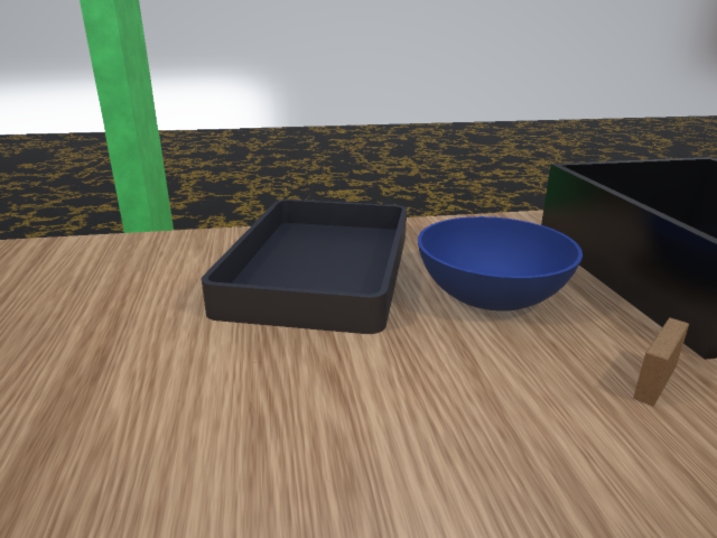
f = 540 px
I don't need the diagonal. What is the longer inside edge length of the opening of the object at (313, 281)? ~8.3 in.
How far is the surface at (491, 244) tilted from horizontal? ~58°.
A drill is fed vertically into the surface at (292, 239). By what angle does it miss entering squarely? ~0°.
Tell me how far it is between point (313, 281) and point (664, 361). ~11.0 in.
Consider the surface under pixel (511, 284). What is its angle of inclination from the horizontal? ~77°.
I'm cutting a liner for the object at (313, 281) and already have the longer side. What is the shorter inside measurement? ~5.4 in.
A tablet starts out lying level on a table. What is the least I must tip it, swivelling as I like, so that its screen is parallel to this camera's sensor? ~65°.
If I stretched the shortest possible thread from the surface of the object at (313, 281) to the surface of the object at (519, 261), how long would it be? ~0.8 in.
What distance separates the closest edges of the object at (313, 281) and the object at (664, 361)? ~6.9 in.
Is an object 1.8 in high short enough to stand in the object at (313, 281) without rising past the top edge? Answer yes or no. No.
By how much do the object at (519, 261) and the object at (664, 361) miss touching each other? ~2.9 in.
